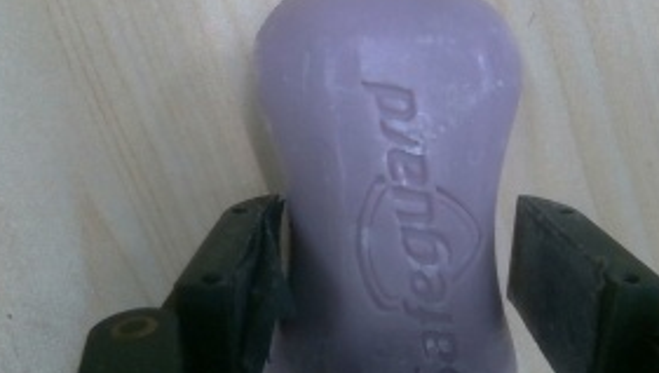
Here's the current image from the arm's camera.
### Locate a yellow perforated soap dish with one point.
Not in the image.

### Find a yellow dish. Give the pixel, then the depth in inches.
Not in frame.

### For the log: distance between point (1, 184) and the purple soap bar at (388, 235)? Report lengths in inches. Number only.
3.3

